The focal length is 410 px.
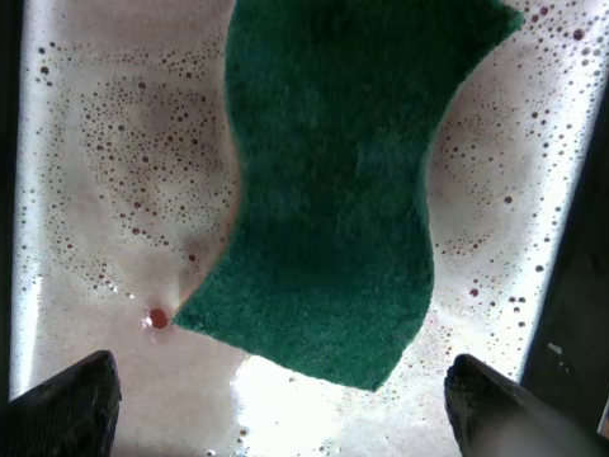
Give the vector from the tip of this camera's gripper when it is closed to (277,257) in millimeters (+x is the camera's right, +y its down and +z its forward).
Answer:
(-2, -25, 32)

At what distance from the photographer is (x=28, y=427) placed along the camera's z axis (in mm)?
61

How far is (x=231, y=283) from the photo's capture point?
0.129m

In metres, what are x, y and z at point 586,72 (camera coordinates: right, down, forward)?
(0.088, -0.048, 0.132)

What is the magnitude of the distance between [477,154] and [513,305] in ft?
0.175

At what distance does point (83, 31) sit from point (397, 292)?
12.4cm

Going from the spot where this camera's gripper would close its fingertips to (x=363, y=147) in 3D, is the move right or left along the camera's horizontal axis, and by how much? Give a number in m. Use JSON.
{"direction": "right", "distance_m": 0.023}

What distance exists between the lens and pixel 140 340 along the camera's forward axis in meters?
0.137

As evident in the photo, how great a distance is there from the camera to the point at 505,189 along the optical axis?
13.8 cm

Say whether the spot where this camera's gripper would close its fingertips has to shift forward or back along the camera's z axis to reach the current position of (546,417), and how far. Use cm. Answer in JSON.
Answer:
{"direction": "back", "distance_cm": 2.8}

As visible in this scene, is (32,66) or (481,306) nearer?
(32,66)

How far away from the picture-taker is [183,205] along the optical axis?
0.131m

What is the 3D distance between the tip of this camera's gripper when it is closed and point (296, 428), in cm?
6.4

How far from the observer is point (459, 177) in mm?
137

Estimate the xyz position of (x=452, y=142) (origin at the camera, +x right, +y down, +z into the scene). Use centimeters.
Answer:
(4.7, -2.8, 13.5)

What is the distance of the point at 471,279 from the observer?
0.143 m

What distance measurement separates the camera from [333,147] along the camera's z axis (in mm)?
119

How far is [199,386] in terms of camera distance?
0.140 m

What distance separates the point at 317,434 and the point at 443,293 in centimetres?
6.7

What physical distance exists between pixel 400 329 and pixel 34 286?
0.398 ft

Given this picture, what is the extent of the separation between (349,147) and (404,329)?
61 millimetres

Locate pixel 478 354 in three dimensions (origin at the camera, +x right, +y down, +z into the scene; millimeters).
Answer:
(61, 44, 146)

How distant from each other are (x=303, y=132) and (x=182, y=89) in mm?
41
